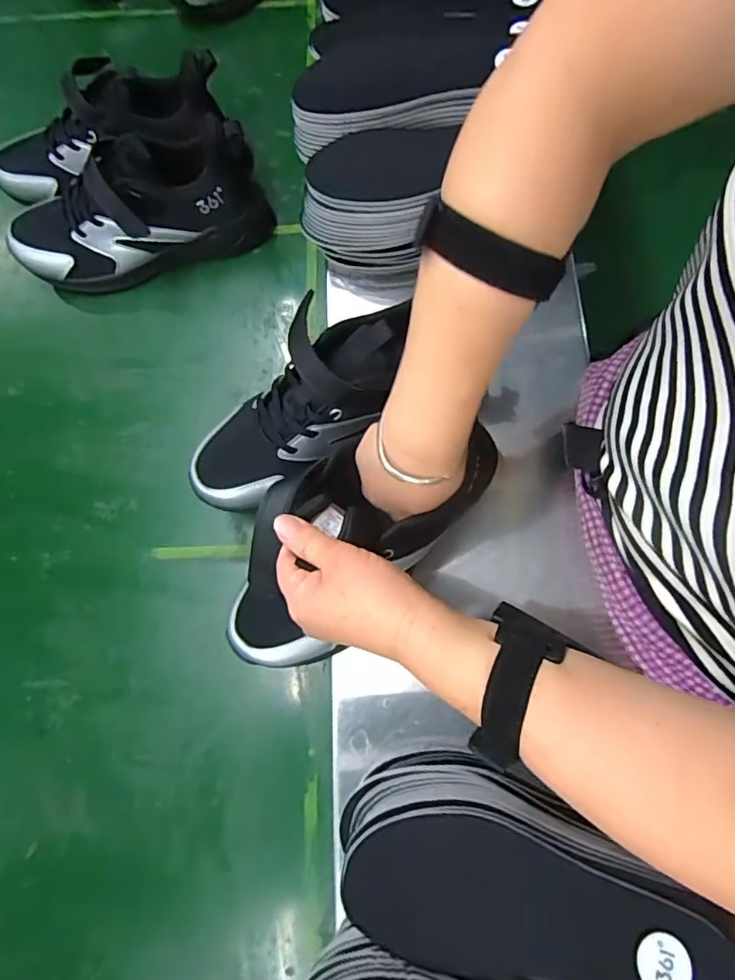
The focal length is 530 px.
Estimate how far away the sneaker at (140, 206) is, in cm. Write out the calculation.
Edges: (6, 244), (253, 170)
Actual span across the view: about 24.3 cm
Apparent span = sqrt((253 - 6)^2 + (244 - 170)^2) = 258 px
Depth = focal length * actual span / apparent span = 530 * 24.3 / 258 = 49.9 cm
